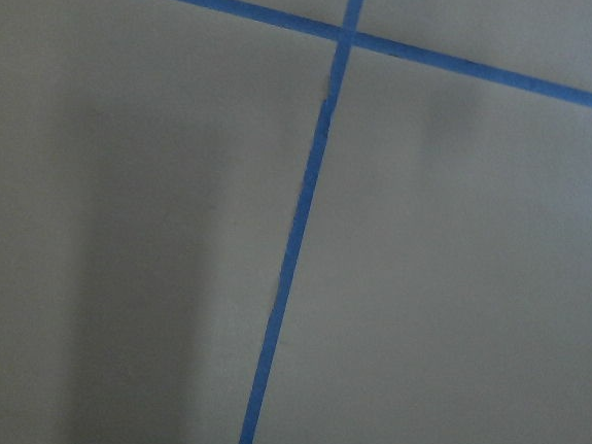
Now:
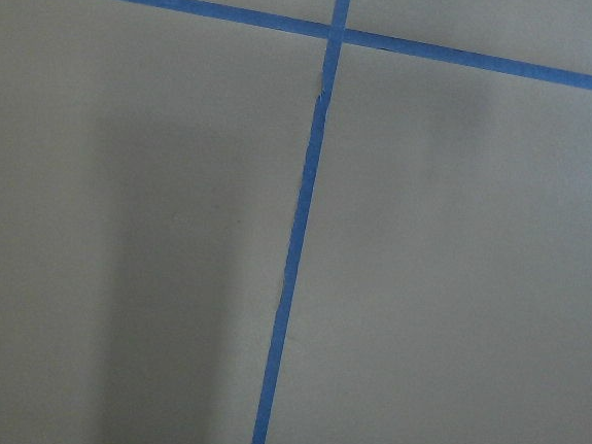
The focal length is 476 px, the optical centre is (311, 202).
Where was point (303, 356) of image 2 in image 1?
[294, 362]
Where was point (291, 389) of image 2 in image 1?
[281, 394]
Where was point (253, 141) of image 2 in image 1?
[255, 142]
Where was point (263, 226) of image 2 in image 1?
[260, 229]
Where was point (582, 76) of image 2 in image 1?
[589, 95]
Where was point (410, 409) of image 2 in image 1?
[398, 417]
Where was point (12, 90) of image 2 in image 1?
[1, 74]
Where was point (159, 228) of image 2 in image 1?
[152, 226]
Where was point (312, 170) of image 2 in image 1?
[313, 175]
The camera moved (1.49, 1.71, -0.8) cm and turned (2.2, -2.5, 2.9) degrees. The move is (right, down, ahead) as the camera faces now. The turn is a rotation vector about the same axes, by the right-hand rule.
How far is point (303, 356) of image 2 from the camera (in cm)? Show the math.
Same point in image 1: (294, 362)
Lens distortion: small
With the camera's turn undone = (294, 362) rotated by (-2.2, 2.5, -2.9) degrees = (323, 383)
Parallax in y = 383 - 356 = 27 px
Pixels from centre = 383 - 202 = 181 px
Depth = (focal length · move down - pixels from centre · move ahead) / parallax = (476 · 1.71 - 181 · (-0.8)) / 27 = (813.96 - (-144.8)) / 27 = 958.76 / 27 = 35.5 cm
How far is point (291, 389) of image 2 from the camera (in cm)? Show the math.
Same point in image 1: (281, 394)
Lens distortion: small
With the camera's turn undone = (281, 394) rotated by (-2.2, 2.5, -2.9) degrees = (312, 416)
Parallax in y = 416 - 389 = 27 px
Pixels from centre = 416 - 202 = 214 px
Depth = (focal length · move down - pixels from centre · move ahead) / parallax = (476 · 1.71 - 214 · (-0.8)) / 27 = (813.96 - (-171.2)) / 27 = 985.16 / 27 = 36.5 cm
